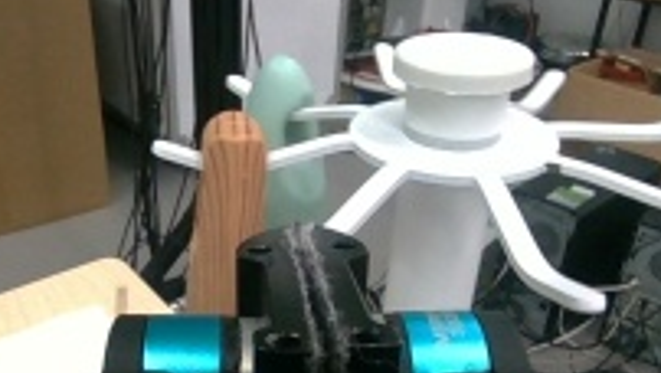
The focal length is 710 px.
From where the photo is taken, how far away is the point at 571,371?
1659 mm

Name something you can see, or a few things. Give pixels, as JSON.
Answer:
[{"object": "pale green-handled utensil", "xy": [283, 99]}]

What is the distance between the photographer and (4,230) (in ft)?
6.688

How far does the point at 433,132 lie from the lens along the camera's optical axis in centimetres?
13.6

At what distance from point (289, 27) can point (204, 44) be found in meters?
1.054

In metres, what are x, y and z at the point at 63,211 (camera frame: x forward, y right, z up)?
(2.139, -0.835, -0.074)

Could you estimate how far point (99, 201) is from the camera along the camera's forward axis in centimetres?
221.0

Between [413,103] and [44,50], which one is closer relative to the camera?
[413,103]

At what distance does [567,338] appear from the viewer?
1726mm

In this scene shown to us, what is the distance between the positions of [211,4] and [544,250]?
0.881 metres

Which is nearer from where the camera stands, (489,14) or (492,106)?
(492,106)

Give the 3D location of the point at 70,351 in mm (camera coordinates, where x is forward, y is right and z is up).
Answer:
(671, -260, -165)

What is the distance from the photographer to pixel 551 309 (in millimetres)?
1713

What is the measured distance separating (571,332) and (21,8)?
5.243 ft

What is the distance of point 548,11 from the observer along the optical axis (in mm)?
3364

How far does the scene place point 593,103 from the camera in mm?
2624

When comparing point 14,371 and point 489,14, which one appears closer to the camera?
point 14,371

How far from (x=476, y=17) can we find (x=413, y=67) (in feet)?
11.349
